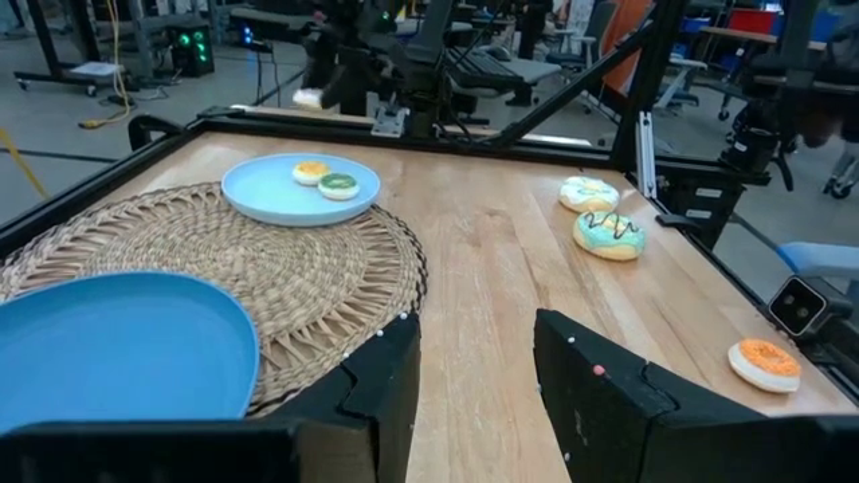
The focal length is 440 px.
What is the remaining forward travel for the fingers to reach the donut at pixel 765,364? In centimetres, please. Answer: 19.1 cm forward.
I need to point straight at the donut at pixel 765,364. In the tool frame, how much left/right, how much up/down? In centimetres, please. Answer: 25.1 cm right, 14.8 cm down.
